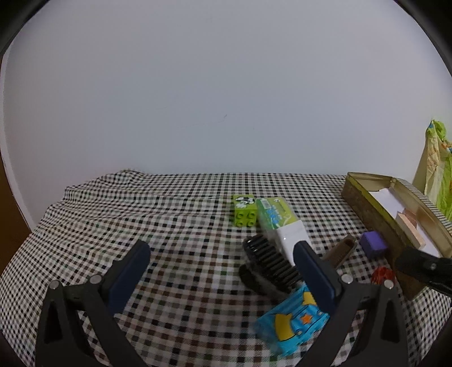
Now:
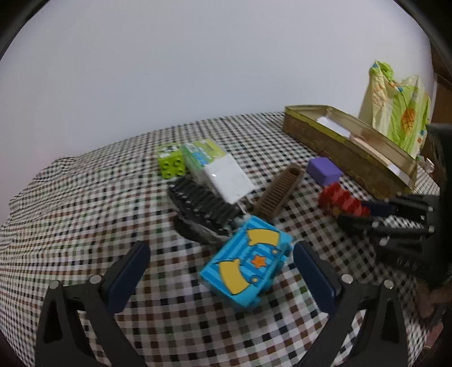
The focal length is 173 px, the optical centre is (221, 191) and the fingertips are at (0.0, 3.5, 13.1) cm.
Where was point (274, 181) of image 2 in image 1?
[331, 250]
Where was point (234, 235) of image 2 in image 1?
[293, 294]
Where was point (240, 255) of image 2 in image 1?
[293, 311]
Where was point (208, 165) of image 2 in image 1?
[280, 227]
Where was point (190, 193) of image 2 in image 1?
[263, 250]
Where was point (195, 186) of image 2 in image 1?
[268, 245]
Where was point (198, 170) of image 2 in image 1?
[269, 228]
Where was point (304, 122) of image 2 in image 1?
[359, 191]
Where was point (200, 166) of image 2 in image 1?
[272, 224]
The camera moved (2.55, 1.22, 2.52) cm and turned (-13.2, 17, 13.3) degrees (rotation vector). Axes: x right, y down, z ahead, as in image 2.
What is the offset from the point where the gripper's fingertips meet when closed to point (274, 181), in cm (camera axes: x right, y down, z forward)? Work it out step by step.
Same point in image 1: (331, 250)
Lens distortion: too large to triangulate
Estimated depth ~ 19.0 cm
Right of the camera ~ 6.0 cm
Down from the camera ~ -1.1 cm
From the fingertips = (right, down, depth) - fingertips = (6.0, -1.1, 19.0) - (0.0, 3.5, 13.1) = (6.0, -4.6, 5.9) cm
Between the fingers? no
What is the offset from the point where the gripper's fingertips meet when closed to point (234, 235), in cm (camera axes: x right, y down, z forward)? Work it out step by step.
Same point in image 1: (293, 294)
Lens distortion: too large to triangulate
Estimated depth ~ 11.9 cm
Right of the camera = (x - centre x) * depth / focal length = (234 - 221) * 11.9 / 173 = 0.9 cm
Down from the camera = (y - centre y) * depth / focal length = (235 - 191) * 11.9 / 173 = 3.0 cm
From the fingertips = (right, down, depth) - fingertips = (0.9, 3.0, 11.9) - (0.0, 3.5, 13.1) = (0.9, -0.5, -1.2) cm
Between the fingers? yes
